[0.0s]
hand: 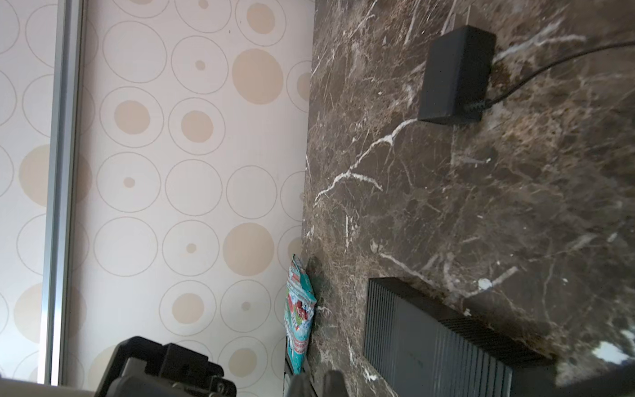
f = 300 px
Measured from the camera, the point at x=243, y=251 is 24 inches away.
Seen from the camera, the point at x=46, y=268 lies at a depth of 20 inches.
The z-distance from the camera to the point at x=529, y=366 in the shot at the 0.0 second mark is 5 inches.
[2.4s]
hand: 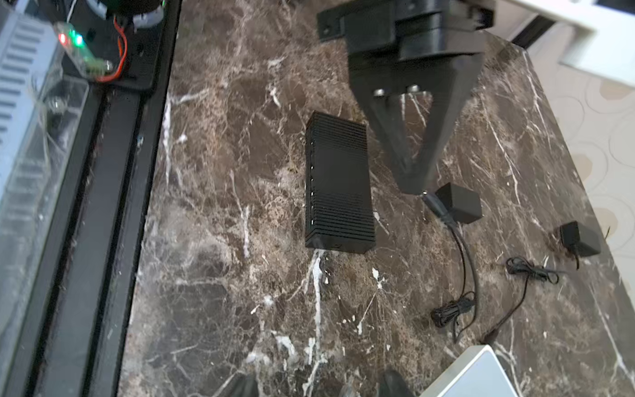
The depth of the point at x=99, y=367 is 8 inches.
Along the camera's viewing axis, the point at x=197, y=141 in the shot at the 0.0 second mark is 24 inches out.
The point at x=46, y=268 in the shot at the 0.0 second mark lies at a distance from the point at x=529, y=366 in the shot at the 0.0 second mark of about 27 inches.
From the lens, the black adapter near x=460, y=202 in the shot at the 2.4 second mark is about 15 inches away.
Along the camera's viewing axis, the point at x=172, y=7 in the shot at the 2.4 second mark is 14 inches out.
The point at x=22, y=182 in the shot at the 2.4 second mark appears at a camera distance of 9 inches.
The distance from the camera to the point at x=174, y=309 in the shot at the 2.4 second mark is 9 inches.
